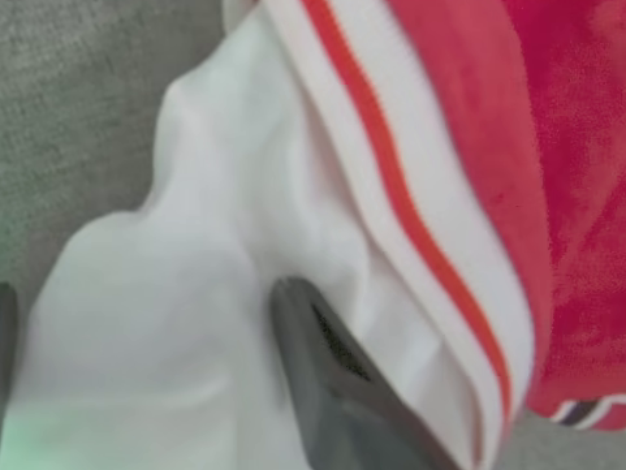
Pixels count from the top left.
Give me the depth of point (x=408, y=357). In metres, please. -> ~0.112 m
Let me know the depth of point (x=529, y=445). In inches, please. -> ~7.3 in
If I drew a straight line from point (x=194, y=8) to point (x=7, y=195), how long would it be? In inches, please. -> ~2.1 in
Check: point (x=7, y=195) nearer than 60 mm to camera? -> No
